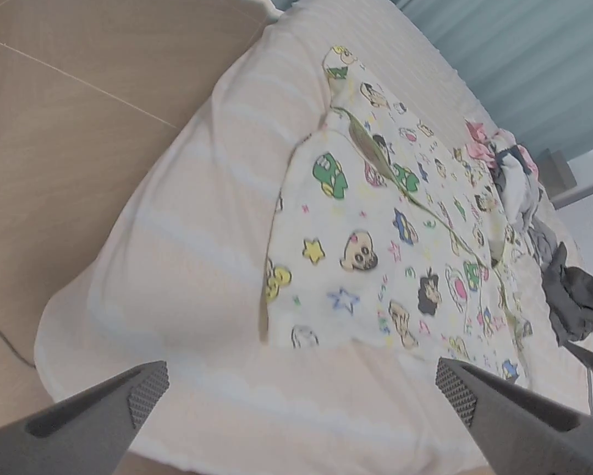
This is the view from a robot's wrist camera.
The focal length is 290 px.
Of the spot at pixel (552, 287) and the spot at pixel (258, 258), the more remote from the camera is the spot at pixel (552, 287).
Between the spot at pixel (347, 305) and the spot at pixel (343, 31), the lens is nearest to the spot at pixel (347, 305).
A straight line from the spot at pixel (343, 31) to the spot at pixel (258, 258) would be 539 mm long.
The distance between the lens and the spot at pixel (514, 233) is 505 mm.
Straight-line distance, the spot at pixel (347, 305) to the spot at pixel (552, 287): 918 mm.
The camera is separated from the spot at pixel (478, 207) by 543 mm.
